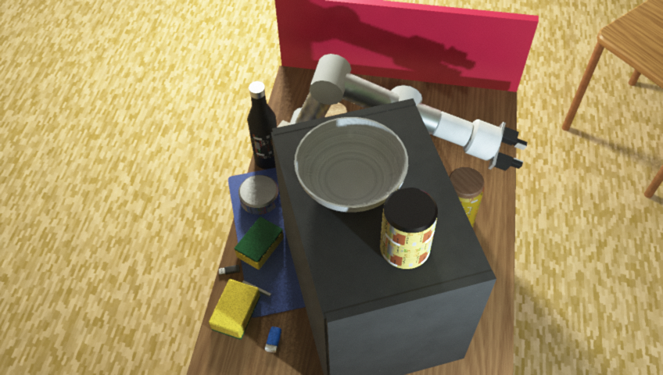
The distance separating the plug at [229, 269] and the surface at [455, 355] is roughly 0.47 metres.
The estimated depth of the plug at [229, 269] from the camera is 1.33 metres.
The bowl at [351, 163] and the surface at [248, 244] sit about 0.35 metres from each other.
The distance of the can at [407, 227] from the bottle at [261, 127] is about 0.57 metres.
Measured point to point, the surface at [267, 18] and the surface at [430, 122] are 1.76 metres apart.
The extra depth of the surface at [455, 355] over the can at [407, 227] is 0.31 metres.
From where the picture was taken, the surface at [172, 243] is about 2.24 metres away.
